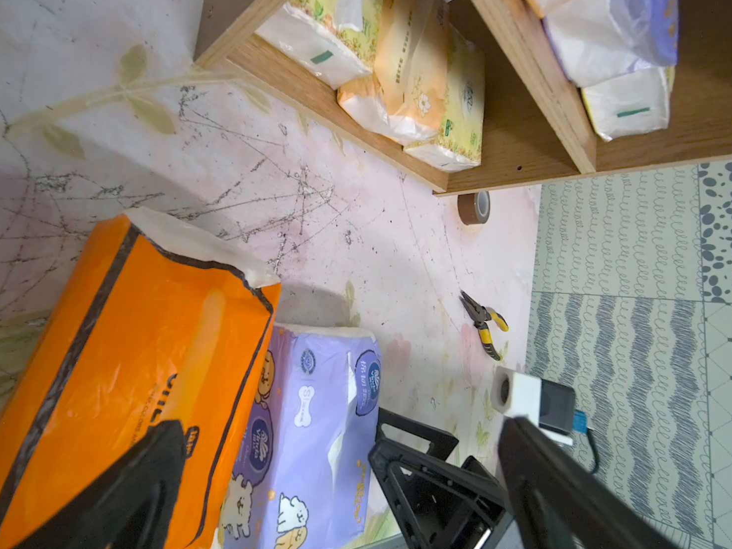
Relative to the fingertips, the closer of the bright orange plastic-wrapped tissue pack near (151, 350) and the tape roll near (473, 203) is the bright orange plastic-wrapped tissue pack.
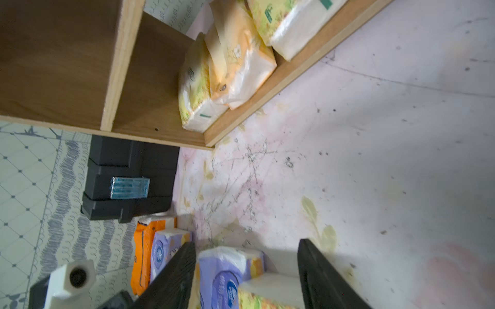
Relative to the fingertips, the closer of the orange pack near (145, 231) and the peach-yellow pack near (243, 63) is the peach-yellow pack.
